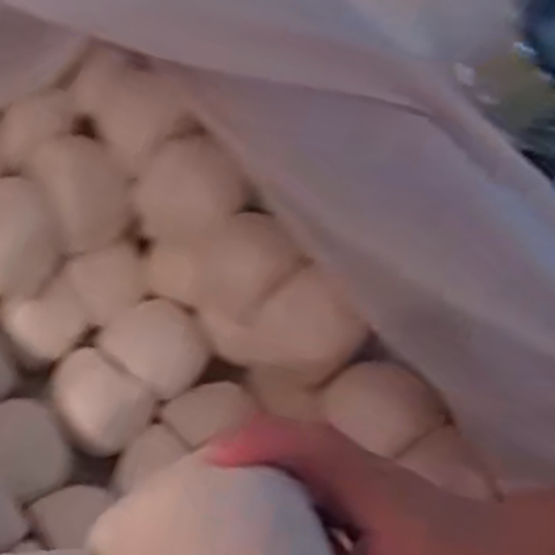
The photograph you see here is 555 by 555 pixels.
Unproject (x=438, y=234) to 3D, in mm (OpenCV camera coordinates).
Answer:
(94, -24, 594)

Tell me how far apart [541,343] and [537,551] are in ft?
0.668

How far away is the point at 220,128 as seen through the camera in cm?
69.8

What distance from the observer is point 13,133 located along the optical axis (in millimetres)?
689

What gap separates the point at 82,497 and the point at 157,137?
0.291m

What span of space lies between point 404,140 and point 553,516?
0.883 feet

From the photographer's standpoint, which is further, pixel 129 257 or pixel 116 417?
pixel 129 257

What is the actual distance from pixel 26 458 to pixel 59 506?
5.9 centimetres

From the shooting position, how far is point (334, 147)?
603mm

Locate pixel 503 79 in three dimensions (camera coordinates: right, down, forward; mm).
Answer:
(323, -288, 1496)

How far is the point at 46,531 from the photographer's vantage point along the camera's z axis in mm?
650

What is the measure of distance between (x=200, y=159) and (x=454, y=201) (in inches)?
9.28

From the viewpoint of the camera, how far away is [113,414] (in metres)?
0.713

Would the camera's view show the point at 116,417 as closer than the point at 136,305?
Yes

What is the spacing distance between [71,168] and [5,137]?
5.5 cm

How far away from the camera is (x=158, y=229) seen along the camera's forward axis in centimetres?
75.5

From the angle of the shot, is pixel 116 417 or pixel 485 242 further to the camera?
pixel 116 417

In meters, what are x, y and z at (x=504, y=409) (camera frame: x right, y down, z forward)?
(0.133, 0.081, 0.579)

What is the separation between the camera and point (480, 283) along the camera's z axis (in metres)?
0.586

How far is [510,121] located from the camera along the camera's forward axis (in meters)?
1.560

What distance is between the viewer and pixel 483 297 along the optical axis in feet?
1.917

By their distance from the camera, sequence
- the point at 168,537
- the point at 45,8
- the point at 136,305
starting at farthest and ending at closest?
the point at 136,305 > the point at 45,8 > the point at 168,537

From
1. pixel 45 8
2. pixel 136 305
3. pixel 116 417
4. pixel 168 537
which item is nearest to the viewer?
pixel 168 537
